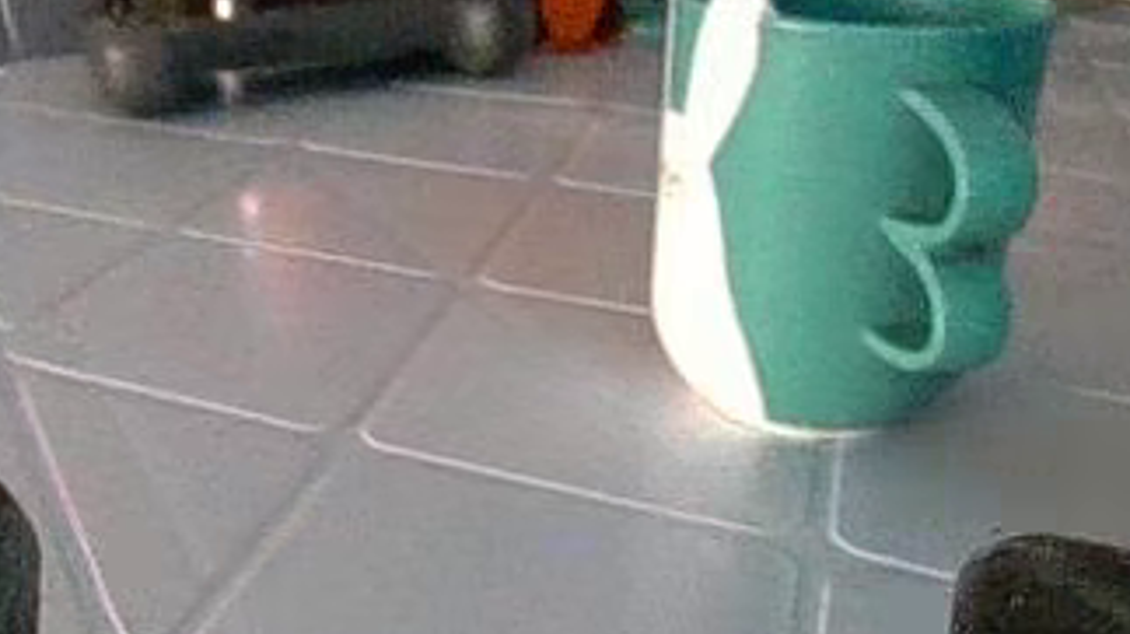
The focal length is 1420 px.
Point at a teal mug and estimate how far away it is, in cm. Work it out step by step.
Position in the image: (848, 187)
Endpoints: (662, 189), (1025, 214)
Apparent size = sqrt((1025 - 662)^2 + (214 - 189)^2) = 364 px
Real size: about 8.1 cm
Depth = focal length * real size / apparent size = 1420 * 8.1 / 364 = 31.6 cm
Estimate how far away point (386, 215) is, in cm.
47.5
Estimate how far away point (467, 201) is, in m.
0.487
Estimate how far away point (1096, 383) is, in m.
0.357
